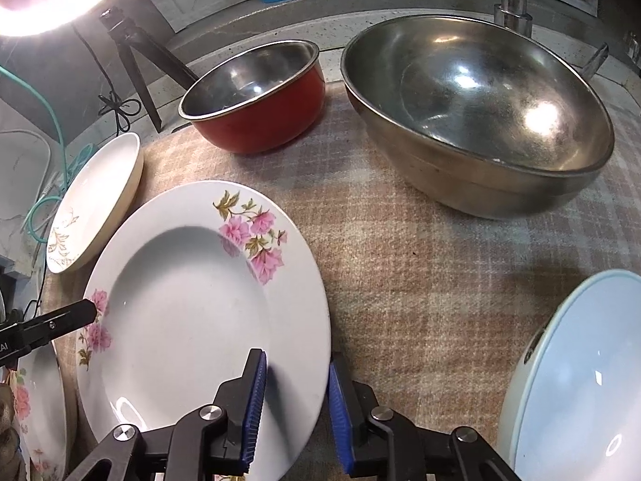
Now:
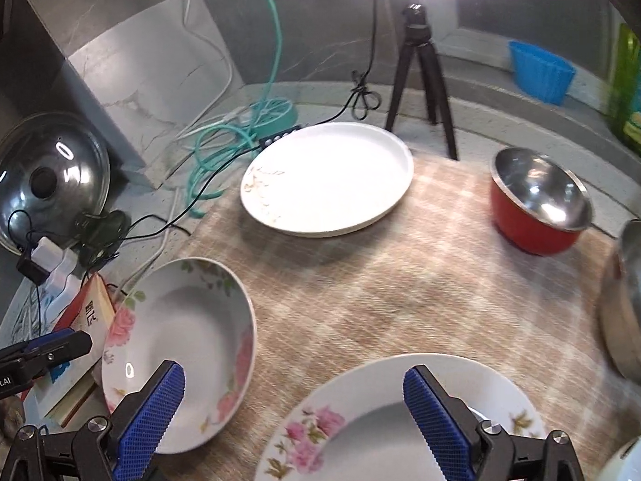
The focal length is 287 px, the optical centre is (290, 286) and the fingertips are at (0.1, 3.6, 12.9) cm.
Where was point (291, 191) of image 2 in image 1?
[82, 230]
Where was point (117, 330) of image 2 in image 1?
[21, 405]
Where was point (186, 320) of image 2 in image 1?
[51, 377]
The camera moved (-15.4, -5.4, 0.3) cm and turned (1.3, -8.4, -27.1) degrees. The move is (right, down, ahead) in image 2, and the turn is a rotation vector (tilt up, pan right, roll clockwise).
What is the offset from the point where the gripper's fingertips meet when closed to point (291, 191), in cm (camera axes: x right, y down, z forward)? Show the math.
Match in image 1: (82, 230)
Lens distortion: too large to triangulate
Estimated depth ≈ 30.3 cm
Right of the camera ≈ 0.0 cm
Down from the camera ≈ -10.5 cm
Offset = (right, down, depth) - fingertips = (0.0, -10.5, 30.3) - (0.1, 3.6, 12.9) = (-0.1, -14.1, 17.4) cm
If I closed now, would that point be between the fingertips? no
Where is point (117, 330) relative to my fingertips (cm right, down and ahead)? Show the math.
Match in image 1: (21, 405)
Lens distortion: too large to triangulate
Estimated depth ≈ 25.4 cm
Right of the camera ≈ -17.9 cm
Down from the camera ≈ 4.5 cm
Offset = (right, down, depth) - fingertips = (-17.9, 4.5, 25.4) - (0.1, 3.6, 12.9) = (-18.0, 0.9, 12.5) cm
If I closed now, would that point be between the fingertips? no
